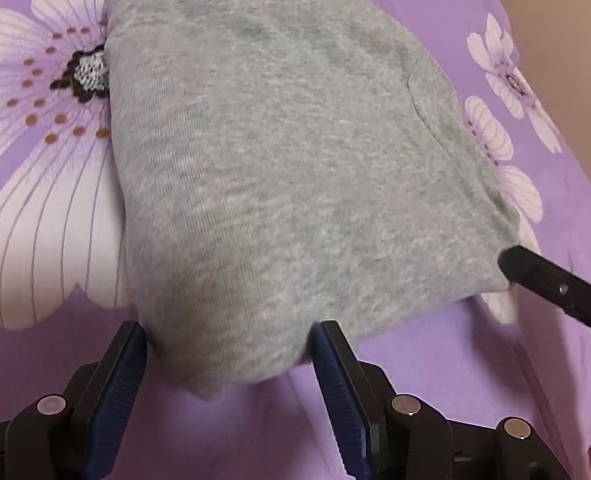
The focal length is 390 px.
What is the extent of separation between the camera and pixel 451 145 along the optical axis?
0.226 metres

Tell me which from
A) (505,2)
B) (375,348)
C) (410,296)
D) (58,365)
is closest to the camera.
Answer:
(58,365)

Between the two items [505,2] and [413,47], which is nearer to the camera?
[413,47]

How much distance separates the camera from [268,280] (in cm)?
10.9

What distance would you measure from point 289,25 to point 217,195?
0.120 meters

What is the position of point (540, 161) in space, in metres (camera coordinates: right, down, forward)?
(0.308, -0.092, 0.412)

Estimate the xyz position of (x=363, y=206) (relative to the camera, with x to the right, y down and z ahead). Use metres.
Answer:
(0.025, -0.012, 0.141)

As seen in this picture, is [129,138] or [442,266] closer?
[129,138]

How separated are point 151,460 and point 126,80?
0.469ft

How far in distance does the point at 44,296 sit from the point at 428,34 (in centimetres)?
44.1

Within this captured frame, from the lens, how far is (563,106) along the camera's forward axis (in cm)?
81.1

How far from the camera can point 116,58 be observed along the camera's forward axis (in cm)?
14.6

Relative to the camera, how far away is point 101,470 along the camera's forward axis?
2.54 inches

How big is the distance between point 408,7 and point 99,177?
1.265ft

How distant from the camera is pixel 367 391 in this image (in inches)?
3.39

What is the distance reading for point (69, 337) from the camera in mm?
120

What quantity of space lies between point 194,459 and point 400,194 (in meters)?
0.139

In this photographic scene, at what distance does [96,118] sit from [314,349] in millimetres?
143

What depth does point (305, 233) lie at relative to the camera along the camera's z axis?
0.401ft

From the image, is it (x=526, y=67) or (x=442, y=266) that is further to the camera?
(x=526, y=67)

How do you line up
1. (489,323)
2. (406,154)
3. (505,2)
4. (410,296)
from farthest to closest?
(505,2) > (489,323) > (406,154) > (410,296)

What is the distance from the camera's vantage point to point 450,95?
0.824 ft

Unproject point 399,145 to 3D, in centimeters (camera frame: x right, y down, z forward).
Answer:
(5.7, -5.0, 20.3)
